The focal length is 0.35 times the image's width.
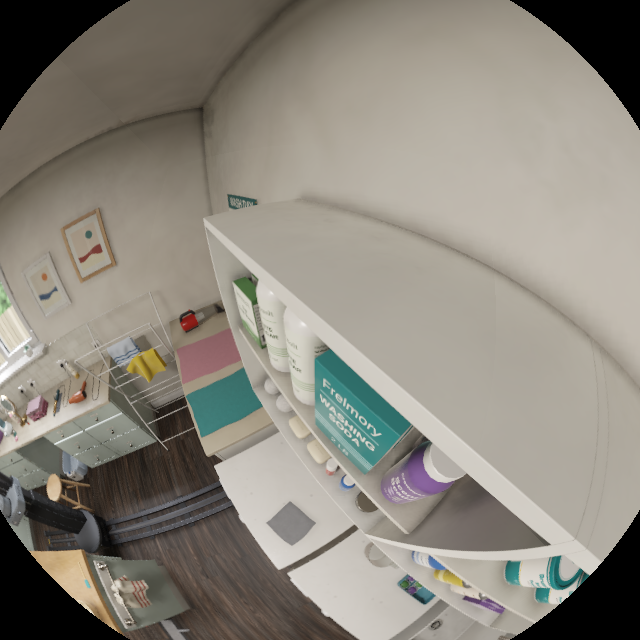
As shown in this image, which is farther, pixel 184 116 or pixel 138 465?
pixel 138 465

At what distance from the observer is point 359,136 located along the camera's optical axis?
289 mm

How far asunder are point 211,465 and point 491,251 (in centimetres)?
221.5

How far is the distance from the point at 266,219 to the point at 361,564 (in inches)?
48.08

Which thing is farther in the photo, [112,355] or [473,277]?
[112,355]

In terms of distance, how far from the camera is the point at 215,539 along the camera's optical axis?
3.282ft

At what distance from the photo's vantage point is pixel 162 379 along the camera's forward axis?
5.924 ft

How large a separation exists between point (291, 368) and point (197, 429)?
0.96 metres

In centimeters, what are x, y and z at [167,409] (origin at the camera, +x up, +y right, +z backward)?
(-96.0, -163.5, -188.4)

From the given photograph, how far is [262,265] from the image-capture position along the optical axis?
19.8 cm

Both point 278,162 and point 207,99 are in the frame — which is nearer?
point 278,162

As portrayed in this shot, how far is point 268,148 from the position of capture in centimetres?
51.3

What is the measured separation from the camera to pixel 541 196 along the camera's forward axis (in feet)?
0.43

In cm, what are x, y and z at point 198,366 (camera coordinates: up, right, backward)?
(-29.7, -77.7, -126.9)

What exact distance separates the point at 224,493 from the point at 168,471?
0.61 meters

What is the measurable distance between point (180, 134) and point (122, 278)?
3.579 feet

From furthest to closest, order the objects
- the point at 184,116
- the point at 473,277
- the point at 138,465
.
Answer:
1. the point at 138,465
2. the point at 184,116
3. the point at 473,277

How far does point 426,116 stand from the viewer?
7.41 inches

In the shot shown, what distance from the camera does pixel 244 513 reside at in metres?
0.69

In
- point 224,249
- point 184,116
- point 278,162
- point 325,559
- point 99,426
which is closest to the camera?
point 224,249

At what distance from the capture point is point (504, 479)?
0.185 ft

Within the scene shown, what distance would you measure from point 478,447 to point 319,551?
117.3cm

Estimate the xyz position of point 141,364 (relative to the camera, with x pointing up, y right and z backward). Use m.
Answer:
(-0.292, -1.169, -1.124)
